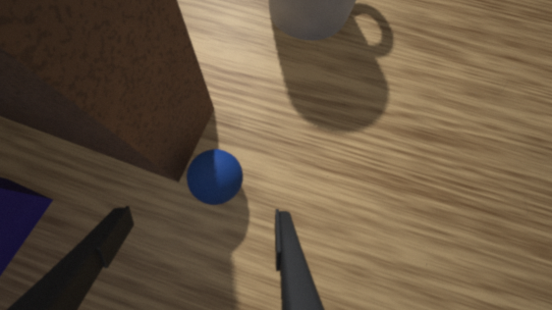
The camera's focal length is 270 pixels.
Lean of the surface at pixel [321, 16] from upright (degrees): 4
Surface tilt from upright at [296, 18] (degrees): 4
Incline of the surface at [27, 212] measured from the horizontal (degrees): 90
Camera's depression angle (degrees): 71
